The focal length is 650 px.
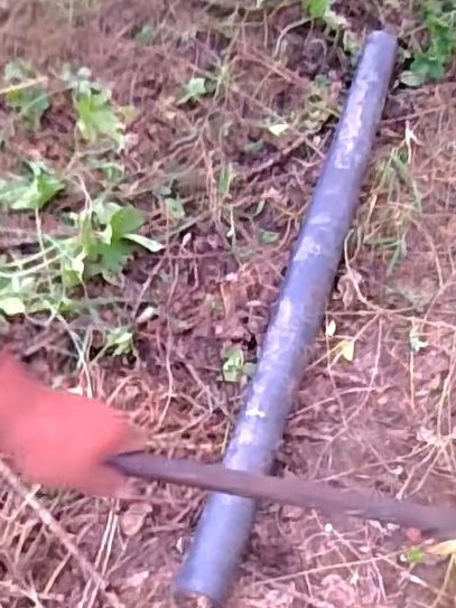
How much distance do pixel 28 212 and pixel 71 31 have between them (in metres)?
0.578

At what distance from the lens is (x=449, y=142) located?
1.453m

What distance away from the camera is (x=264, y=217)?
1.392 m

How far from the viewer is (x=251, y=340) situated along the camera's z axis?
3.988 ft

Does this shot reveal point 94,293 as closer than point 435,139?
Yes

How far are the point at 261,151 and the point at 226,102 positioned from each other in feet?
0.530

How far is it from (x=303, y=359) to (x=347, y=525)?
0.285 m

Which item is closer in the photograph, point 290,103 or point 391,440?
point 391,440

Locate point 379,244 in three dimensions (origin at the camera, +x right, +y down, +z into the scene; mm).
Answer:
(316, -119, 1342)

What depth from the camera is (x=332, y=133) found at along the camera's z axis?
1.459 m

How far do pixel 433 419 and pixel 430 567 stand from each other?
0.818ft

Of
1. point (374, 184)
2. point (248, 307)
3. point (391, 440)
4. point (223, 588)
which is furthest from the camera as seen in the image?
point (374, 184)

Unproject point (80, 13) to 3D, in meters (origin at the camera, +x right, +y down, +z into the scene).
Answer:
(-0.355, -0.704, 1.706)

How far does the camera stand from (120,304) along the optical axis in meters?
1.259

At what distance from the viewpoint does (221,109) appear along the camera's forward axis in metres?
1.520

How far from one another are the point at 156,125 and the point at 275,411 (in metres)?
0.738

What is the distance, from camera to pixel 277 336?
1.147m

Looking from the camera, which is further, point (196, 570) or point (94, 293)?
point (94, 293)

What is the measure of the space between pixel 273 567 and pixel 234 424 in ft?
0.770

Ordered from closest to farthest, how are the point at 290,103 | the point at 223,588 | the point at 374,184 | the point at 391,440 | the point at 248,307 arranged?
1. the point at 223,588
2. the point at 391,440
3. the point at 248,307
4. the point at 374,184
5. the point at 290,103

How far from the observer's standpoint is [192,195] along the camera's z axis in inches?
54.47

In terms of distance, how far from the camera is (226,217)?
1.354 m

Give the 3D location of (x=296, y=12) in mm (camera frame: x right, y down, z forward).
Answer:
(170, -688, 1616)
